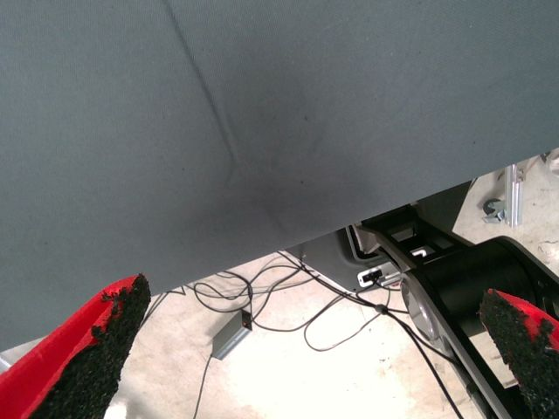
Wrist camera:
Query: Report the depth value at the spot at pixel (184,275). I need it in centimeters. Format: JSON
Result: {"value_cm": 22.1}
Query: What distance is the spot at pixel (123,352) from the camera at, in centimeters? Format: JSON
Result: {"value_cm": 8.0}
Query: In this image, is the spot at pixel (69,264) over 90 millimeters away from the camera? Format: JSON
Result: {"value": true}
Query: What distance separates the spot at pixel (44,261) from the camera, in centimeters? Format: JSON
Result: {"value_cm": 20.2}
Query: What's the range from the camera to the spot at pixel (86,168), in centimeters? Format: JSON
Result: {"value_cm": 18.1}
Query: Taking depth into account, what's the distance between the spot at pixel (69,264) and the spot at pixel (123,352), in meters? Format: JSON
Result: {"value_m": 0.157}
